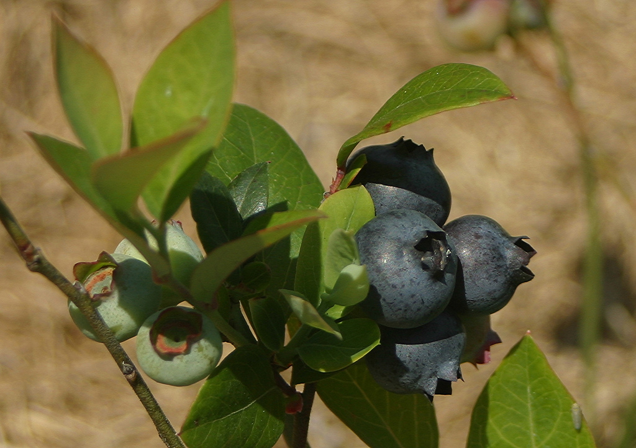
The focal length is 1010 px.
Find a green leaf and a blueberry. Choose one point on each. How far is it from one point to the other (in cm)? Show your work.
Green leaf: at (431, 99), depth ≈ 14.2 cm
Blueberry: at (406, 268), depth ≈ 13.6 cm
Offset across the image ≈ 2.4 cm
Depth offset = 14.2 - 13.6 = 0.6 cm
Distance = sqrt(offset across the image^2 + depth offset^2) = sqrt(2.4^2 + 0.6^2) = 2.5 cm
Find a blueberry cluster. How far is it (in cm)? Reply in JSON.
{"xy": [430, 273], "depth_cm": 13.5}
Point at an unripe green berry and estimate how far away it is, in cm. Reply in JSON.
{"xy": [117, 294], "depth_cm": 13.3}
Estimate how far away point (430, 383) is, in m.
0.143
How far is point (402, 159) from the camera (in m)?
0.150
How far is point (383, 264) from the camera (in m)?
0.136
